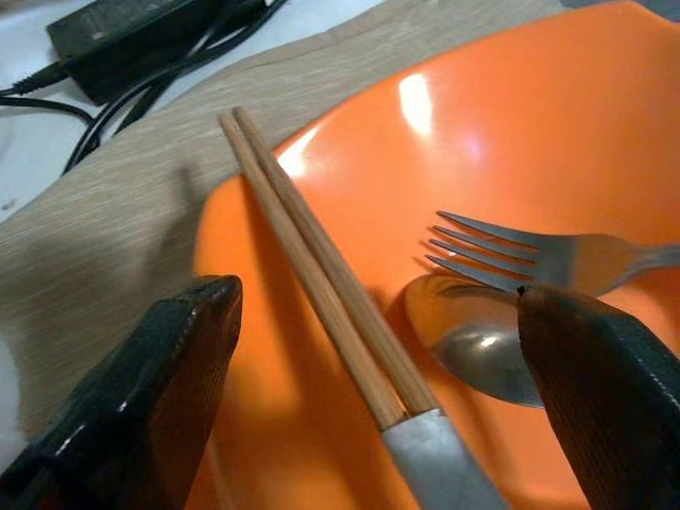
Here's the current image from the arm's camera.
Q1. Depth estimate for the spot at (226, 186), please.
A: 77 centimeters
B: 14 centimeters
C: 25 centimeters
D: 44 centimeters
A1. B

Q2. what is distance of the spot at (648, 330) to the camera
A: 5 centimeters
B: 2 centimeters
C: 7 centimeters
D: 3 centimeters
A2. C

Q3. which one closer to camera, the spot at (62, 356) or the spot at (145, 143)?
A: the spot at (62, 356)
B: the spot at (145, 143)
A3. A

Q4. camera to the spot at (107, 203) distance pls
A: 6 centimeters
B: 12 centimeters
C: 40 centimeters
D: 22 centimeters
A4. D

